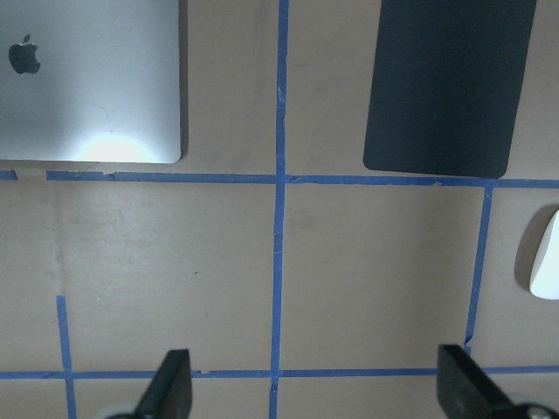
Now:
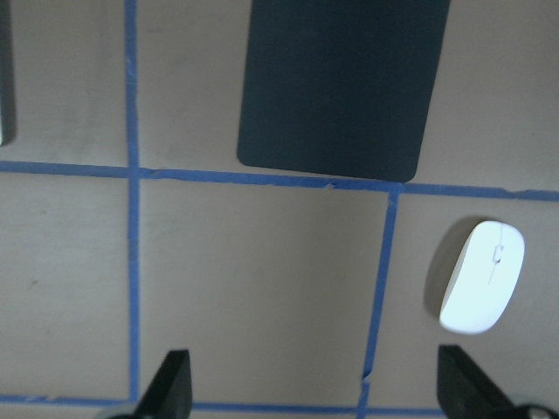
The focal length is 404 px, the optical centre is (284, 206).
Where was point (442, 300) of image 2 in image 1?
[530, 275]
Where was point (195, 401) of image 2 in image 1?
[323, 370]
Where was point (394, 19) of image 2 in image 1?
[489, 48]
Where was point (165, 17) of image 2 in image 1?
[310, 55]
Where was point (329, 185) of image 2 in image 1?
[437, 183]
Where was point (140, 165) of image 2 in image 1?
[285, 172]
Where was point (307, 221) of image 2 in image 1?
[419, 213]
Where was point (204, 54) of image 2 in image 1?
[340, 82]
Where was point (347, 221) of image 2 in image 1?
[451, 211]
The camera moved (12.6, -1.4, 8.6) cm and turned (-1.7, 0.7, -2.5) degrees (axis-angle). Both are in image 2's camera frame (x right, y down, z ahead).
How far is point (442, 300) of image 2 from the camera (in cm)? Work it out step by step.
Same point in image 1: (530, 275)
Lens distortion: small
Without the rotation = (530, 275) rotated by (1.7, -0.7, 2.5) degrees = (519, 273)
Shift in x = 519 - 442 = 77 px
Pixels from centre = 519 - 284 = 235 px
Depth = (focal length * move right - pixels from centre * move ahead) / shift = (404 * 12.6 - 235 * 8.6) / 77 = (5090.4 - 2021) / 77 = 3069.4 / 77 = 39.9 cm
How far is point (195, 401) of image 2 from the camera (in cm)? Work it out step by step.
Same point in image 1: (323, 370)
Lens distortion: small
Without the rotation = (323, 370) rotated by (1.7, -0.7, 2.5) degrees = (311, 357)
Shift in x = 311 - 195 = 116 px
Pixels from centre = 311 - 284 = 27 px
Depth = (focal length * move right - pixels from centre * move ahead) / shift = (404 * 12.6 - 27 * 8.6) / 116 = (5090.4 - 232.2) / 116 = 4858.2 / 116 = 41.9 cm
